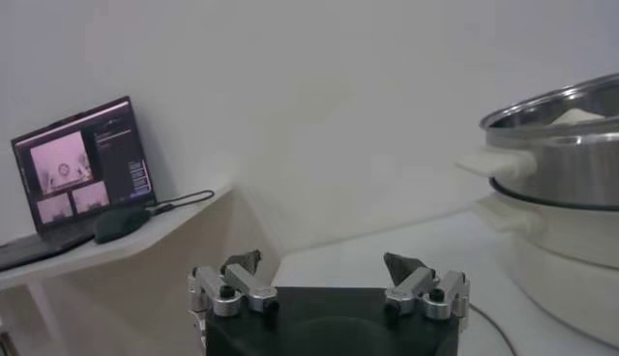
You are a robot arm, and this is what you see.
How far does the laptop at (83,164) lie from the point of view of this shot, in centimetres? roughly 78.4 cm
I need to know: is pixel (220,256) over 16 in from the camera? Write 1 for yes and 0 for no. 1
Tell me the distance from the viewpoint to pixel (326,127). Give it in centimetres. roughly 70.7 cm
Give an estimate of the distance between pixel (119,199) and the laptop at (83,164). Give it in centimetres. roughly 13.1 cm
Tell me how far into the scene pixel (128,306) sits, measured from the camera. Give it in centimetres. roughly 88.6 cm
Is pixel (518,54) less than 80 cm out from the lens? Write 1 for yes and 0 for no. 1
